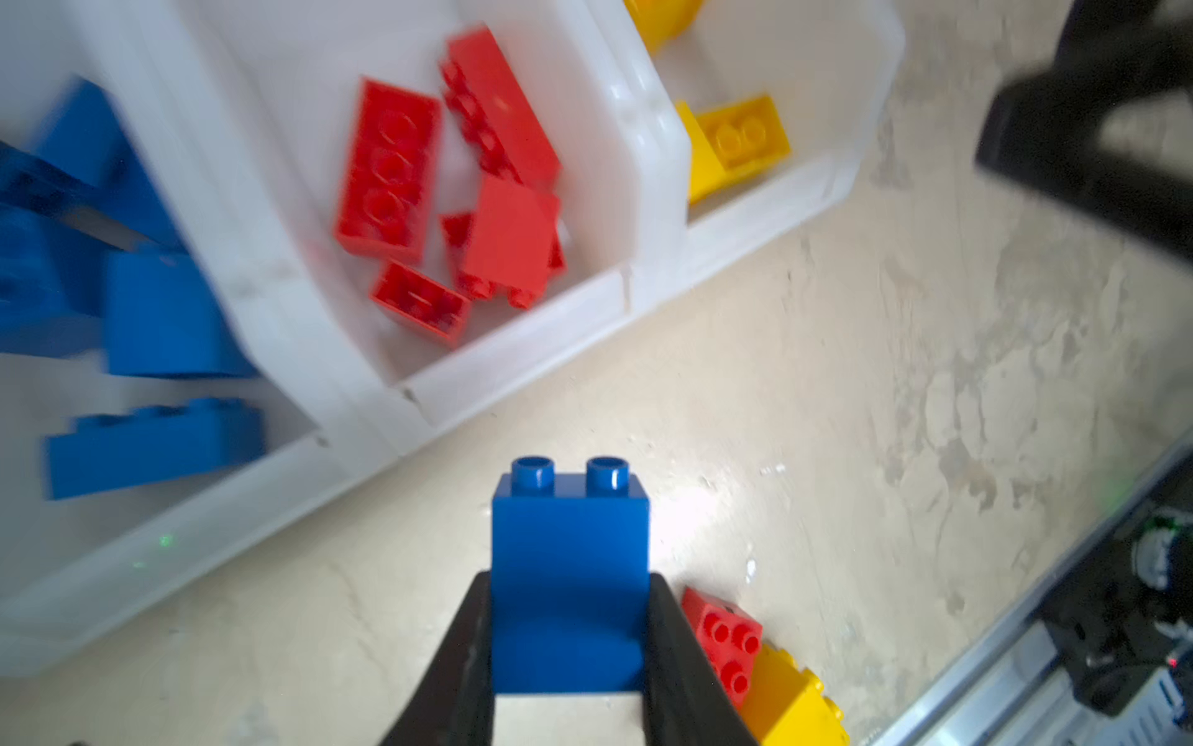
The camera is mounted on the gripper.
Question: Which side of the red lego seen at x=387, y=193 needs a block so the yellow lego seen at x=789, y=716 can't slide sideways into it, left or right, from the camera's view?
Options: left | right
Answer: right

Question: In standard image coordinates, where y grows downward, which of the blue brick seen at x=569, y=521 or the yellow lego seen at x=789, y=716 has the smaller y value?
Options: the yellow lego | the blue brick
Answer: the blue brick

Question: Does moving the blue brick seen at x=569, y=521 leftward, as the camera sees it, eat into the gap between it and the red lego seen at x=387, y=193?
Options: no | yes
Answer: yes

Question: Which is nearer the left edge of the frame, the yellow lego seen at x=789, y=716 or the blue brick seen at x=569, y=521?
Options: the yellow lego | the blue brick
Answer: the blue brick

